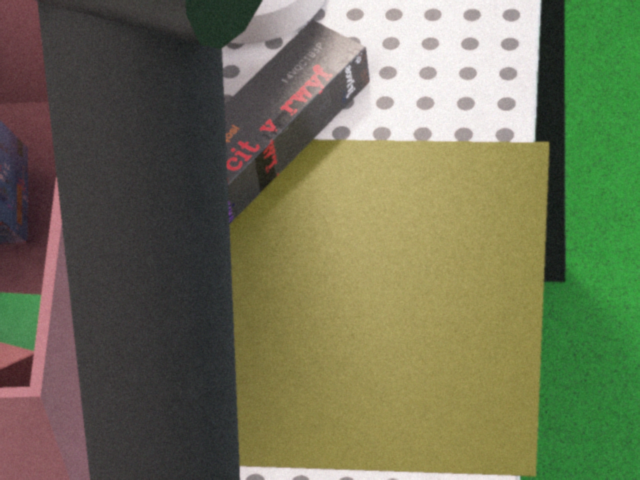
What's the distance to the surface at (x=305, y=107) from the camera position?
The estimated depth of the surface at (x=305, y=107) from the camera is 1.41 m.
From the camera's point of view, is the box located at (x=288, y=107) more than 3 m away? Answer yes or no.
No.
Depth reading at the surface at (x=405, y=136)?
The estimated depth of the surface at (x=405, y=136) from the camera is 1.44 m.
